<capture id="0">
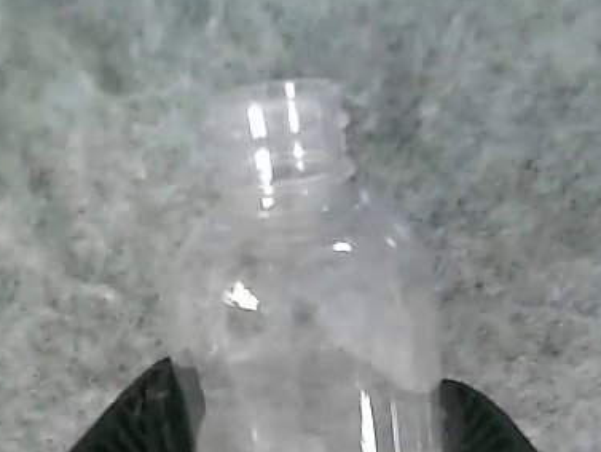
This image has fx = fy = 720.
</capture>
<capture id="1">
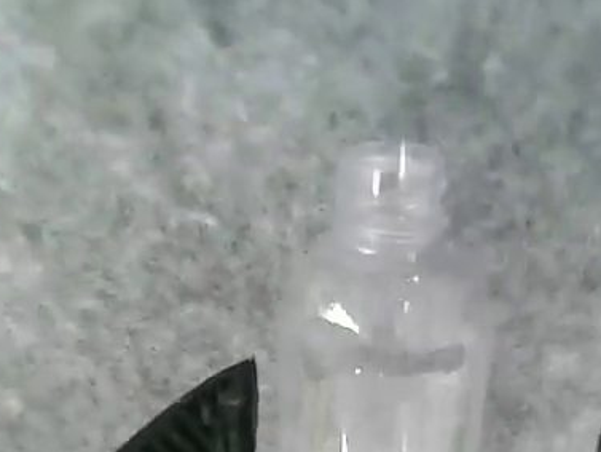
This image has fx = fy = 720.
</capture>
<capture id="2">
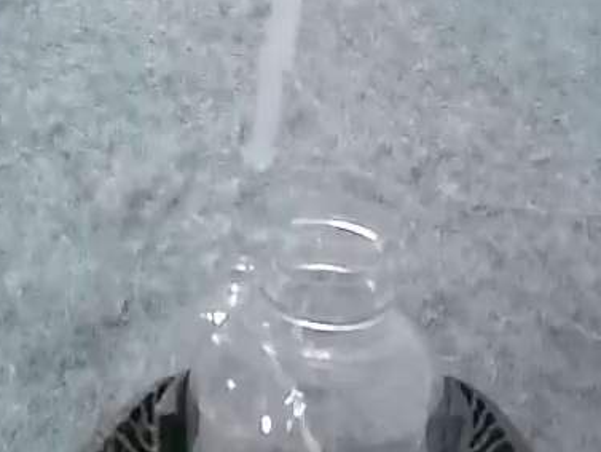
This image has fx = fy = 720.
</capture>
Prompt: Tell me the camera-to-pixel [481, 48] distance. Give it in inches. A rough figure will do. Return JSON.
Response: {"value_in": 13}

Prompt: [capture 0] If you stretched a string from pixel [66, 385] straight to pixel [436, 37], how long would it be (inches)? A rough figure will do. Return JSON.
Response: {"value_in": 4}

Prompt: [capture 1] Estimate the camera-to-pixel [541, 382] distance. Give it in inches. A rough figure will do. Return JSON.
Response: {"value_in": 7}

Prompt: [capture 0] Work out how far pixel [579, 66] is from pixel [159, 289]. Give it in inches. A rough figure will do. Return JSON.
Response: {"value_in": 3}

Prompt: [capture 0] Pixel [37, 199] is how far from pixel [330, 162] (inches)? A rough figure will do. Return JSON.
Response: {"value_in": 2}

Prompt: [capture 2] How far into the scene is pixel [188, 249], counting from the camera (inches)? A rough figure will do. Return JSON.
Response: {"value_in": 10}

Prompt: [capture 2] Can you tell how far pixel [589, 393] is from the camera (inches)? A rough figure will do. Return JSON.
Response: {"value_in": 10}

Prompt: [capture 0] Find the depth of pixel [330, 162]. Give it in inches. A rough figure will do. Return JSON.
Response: {"value_in": 5}

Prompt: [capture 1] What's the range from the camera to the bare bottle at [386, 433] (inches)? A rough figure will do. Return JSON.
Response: {"value_in": 6}

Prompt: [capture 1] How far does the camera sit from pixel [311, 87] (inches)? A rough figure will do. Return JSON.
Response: {"value_in": 6}

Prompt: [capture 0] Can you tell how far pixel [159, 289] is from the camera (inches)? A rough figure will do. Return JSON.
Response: {"value_in": 5}

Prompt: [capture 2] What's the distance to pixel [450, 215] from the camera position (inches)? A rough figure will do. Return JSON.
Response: {"value_in": 11}

